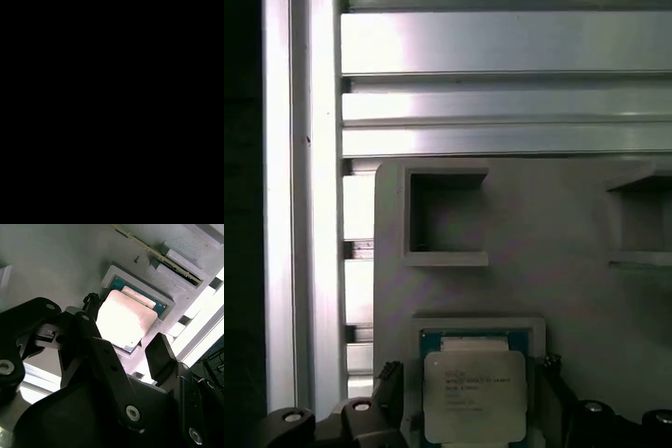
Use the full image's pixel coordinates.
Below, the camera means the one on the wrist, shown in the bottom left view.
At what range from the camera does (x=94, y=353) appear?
0.278ft

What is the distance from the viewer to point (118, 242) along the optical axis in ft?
0.43

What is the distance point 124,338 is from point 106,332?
0.051 feet

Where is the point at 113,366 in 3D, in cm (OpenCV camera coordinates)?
(0.1, 1.4, 8.3)

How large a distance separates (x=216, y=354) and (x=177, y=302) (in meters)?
1.08

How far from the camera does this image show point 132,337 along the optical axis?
155mm

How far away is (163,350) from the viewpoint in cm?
13.3

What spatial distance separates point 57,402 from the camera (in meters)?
0.07

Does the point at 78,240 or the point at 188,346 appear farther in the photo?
the point at 188,346

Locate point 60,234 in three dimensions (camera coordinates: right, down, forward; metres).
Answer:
(-0.037, -0.073, 0.131)

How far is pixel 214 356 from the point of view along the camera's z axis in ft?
3.50

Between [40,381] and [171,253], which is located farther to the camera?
[40,381]

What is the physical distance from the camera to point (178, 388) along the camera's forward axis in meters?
0.09

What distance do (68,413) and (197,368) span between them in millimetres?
1268

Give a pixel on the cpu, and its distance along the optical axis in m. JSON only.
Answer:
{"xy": [126, 320], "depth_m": 0.147}

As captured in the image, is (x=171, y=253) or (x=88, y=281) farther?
(x=88, y=281)

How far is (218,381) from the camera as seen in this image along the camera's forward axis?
93.1 centimetres

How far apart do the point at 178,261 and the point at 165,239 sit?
0.089 ft
